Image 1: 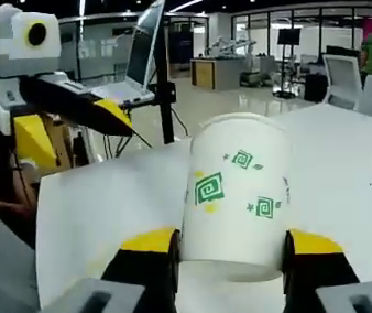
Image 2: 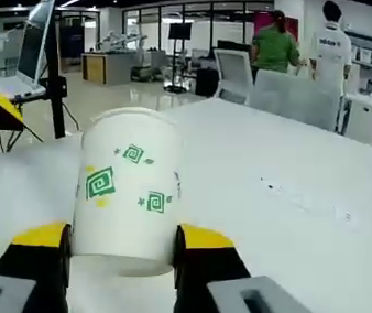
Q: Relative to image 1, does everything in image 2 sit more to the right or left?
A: left
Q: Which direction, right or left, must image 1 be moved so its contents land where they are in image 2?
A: left
